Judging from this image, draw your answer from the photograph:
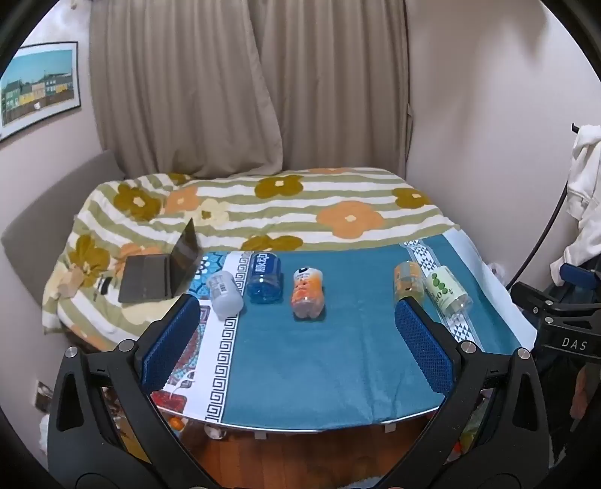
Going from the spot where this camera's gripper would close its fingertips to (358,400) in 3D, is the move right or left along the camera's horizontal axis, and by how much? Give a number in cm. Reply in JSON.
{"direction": "right", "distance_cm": 8.8}

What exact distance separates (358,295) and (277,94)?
1.255 metres

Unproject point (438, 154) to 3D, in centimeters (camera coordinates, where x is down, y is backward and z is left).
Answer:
(-43.2, -109.6, -79.7)

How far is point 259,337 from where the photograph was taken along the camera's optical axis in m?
0.371

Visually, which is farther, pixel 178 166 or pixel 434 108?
pixel 178 166

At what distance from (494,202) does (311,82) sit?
3.989 ft

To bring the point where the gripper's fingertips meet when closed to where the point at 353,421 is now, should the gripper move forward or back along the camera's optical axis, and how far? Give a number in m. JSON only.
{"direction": "forward", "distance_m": 0.107}

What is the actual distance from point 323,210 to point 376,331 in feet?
2.380

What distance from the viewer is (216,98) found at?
1.179m

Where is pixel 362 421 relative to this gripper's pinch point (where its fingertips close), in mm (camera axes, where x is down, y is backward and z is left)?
(235, -105, -90)

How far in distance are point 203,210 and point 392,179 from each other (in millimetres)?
1099

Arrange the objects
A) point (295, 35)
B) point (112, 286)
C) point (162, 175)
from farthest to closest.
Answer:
point (162, 175) → point (295, 35) → point (112, 286)

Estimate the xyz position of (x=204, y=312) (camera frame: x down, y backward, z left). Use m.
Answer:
(0.162, -0.412, 0.186)

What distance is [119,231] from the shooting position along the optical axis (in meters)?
0.864

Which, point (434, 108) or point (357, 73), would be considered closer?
point (434, 108)

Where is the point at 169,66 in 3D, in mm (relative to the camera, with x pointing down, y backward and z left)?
(-1013, -991, 801)

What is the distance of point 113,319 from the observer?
57.0 cm

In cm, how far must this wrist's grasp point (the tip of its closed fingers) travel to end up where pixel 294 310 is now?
27.2

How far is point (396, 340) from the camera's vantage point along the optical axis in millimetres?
343

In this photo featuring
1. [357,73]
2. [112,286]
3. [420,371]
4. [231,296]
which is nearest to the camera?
[420,371]

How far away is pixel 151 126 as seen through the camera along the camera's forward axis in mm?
1202

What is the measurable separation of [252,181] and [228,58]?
76.7 cm

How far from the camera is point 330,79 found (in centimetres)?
121.0

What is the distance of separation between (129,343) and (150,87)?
161.3 cm

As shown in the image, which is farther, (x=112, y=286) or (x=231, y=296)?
(x=112, y=286)

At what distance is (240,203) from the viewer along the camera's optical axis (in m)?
1.132

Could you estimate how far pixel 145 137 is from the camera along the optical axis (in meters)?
1.225
